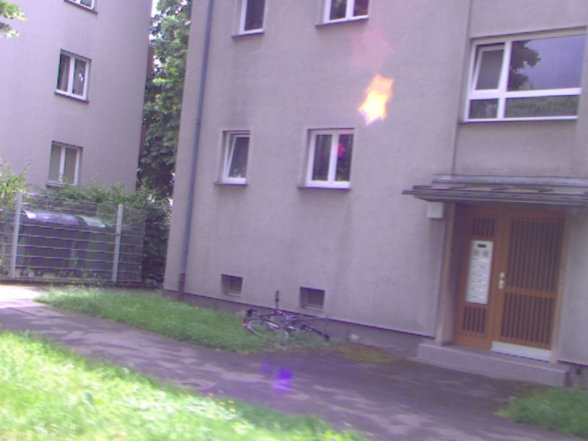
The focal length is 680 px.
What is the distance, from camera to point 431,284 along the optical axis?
1035cm

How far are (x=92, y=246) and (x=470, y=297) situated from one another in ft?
28.3

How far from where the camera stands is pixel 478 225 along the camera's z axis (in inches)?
416

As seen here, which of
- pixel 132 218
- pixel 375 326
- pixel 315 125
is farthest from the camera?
pixel 132 218

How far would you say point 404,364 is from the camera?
9.52 metres

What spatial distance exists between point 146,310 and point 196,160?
3663mm

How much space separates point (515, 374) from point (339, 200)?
399 centimetres

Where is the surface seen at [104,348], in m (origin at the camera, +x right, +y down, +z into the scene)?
(-2.29, 1.50, 8.18)

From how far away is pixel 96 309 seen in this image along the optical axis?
10.7 meters

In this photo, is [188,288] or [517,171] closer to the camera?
[517,171]

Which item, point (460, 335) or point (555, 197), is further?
point (460, 335)

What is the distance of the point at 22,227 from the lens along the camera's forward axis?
13.6 meters

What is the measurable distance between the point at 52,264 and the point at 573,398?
10486 mm

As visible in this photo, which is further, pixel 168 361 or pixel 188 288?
pixel 188 288

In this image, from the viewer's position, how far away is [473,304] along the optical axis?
1044cm

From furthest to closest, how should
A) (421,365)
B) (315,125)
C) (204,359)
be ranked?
(315,125), (421,365), (204,359)

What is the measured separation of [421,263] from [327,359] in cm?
227

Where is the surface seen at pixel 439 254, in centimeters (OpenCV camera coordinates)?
(222, 50, 1030)

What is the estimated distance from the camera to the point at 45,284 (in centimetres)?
1387

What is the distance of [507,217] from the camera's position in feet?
33.7

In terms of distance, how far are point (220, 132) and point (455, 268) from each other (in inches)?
214

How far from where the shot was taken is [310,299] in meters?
12.0

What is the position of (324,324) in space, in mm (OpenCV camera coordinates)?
(523, 1713, 11538)
